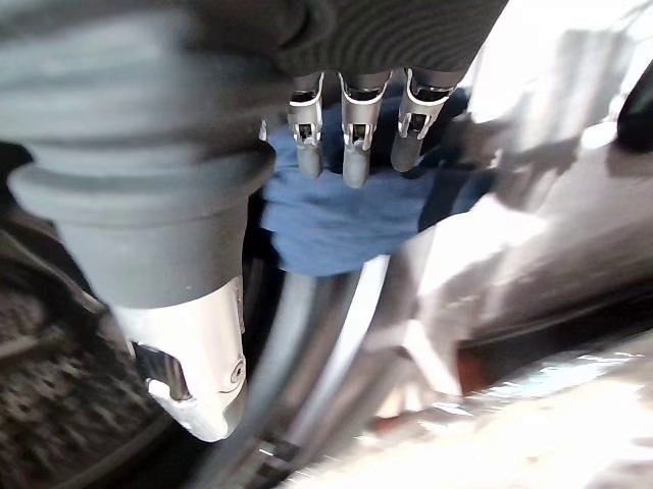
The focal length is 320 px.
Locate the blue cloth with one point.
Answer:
[337, 219]

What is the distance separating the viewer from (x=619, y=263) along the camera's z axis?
41.8 centimetres

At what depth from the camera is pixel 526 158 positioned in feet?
1.487

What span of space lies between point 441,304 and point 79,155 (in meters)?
0.606

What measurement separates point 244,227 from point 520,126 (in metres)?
0.512

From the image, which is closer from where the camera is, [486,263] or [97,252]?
[97,252]

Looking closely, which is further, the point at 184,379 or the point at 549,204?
the point at 549,204

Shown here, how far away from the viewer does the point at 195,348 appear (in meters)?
0.084

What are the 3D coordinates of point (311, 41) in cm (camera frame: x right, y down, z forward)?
(0.0, -4.2, 6.2)

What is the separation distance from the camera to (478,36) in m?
0.075

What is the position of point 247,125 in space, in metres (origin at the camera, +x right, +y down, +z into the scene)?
(-0.012, -0.025, 0.060)

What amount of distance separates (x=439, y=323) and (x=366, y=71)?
0.591 m

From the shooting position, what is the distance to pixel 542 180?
0.449 meters

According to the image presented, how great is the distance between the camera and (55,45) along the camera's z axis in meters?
0.041

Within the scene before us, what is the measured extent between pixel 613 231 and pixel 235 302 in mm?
526

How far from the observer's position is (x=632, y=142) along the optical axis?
15.07 inches

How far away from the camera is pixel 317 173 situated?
18.3 cm

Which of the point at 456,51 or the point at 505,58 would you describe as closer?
the point at 456,51
